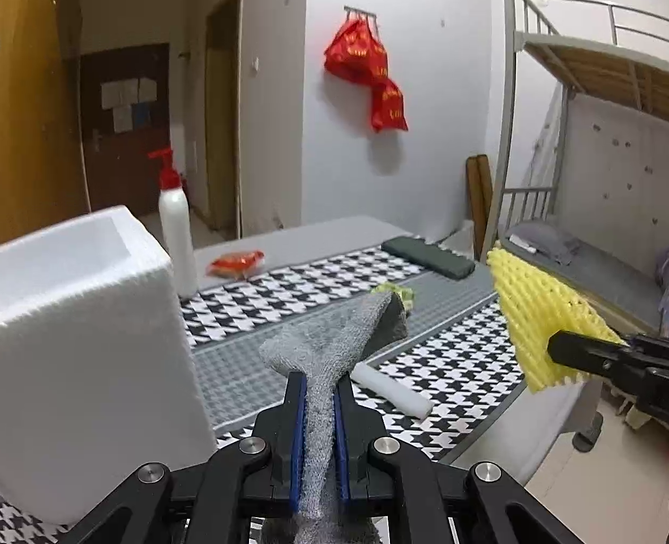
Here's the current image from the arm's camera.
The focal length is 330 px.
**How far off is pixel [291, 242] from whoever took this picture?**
About 2.0 feet

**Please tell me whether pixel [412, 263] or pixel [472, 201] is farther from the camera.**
Pixel [472, 201]

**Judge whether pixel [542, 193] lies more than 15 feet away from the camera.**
No

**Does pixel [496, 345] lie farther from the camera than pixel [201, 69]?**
No

